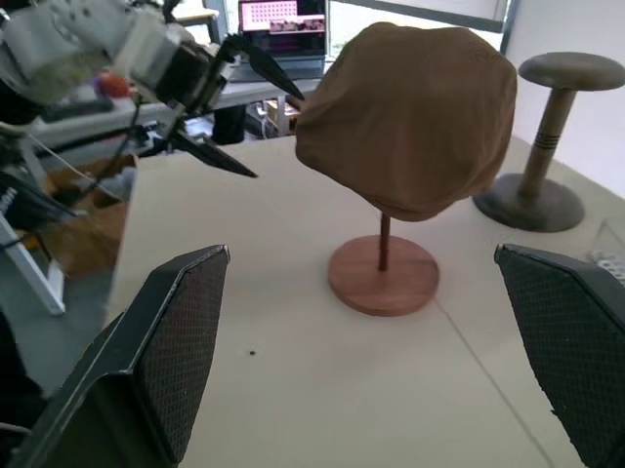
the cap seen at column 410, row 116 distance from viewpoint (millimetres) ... 331
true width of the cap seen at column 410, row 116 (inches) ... 7
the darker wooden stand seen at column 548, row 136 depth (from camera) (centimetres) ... 55
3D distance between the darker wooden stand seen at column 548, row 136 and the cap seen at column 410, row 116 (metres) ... 0.34
